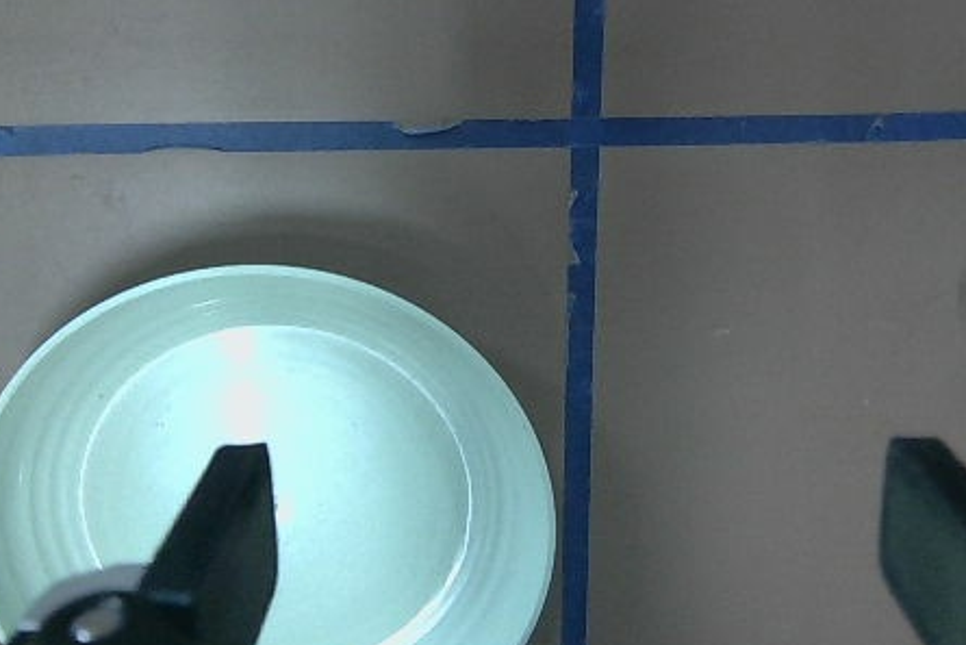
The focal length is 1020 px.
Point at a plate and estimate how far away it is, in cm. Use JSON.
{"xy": [411, 476], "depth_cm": 36.2}
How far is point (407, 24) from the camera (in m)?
0.327
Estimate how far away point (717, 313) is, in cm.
36.0
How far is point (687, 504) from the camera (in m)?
0.380
